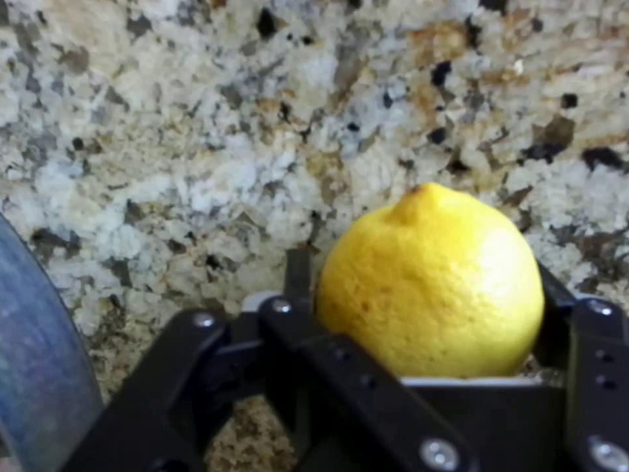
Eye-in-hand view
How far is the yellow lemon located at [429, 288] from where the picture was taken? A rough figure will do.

From where the picture was taken, the yellow lemon located at [429, 288] is about 5 inches away.

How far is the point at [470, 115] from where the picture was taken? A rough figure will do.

From where the picture was taken, the point at [470, 115] is about 6 inches away.

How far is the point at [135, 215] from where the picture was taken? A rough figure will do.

From where the picture was taken, the point at [135, 215] is about 7 inches away.

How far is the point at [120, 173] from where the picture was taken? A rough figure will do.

From where the picture was taken, the point at [120, 173] is about 7 inches away.

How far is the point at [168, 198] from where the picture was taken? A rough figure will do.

From where the picture was taken, the point at [168, 198] is about 7 inches away.

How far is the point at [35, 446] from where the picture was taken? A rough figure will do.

From where the picture was taken, the point at [35, 446] is about 4 inches away.

